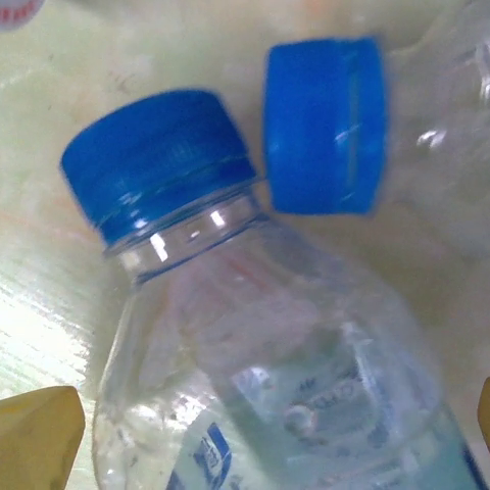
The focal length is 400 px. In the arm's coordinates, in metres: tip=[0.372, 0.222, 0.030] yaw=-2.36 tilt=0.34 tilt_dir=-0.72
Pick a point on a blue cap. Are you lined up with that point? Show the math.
Blue cap: at (325, 86)
Spot straight below the gripper: (279, 401)
Error right in the image ≈ 0.010 m
Error up in the image ≈ 0.067 m
Image right, in the arm's axes = (cos(yaw), sin(yaw)) = (cos(-2.36), sin(-2.36)) = (-0.710, -0.704)
Image up, in the arm's axes = (-sin(yaw), cos(yaw)) = (0.704, -0.710)
Move = error right × image right + error up × image up = 0.010 × (-0.710, -0.704) + 0.067 × (0.704, -0.710) = (0.040, -0.055) m
Target = tip + move = (0.372, 0.222) + (0.040, -0.055) = (0.412, 0.167) m
Length of the move = √(0.040² + (-0.055)²) = 0.068 m
Lined up (within 0.02 m)? 0.068 ≥ 0.02, so no
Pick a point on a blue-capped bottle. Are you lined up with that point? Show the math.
Blue-capped bottle: at (271, 368)
Spot straight below the gripper: (279, 401)
Error right in the image ≈ -0.001 m
Error up in the image ≈ 0.016 m
Image right, in the arm's axes = (cos(yaw), sin(yaw)) = (cos(-2.36), sin(-2.36)) = (-0.710, -0.704)
Image up, in the arm's axes = (-sin(yaw), cos(yaw)) = (0.704, -0.710)
Move = error right × image right + error up × image up = -0.001 × (-0.710, -0.704) + 0.016 × (0.704, -0.710) = (0.012, -0.011) m
Target = tip + move = (0.372, 0.222) + (0.012, -0.011) = (0.384, 0.211) m
Length of the move = √(0.012² + (-0.011)²) = 0.016 m
Lined up (within 0.02 m)? 0.016 < 0.02, so yes
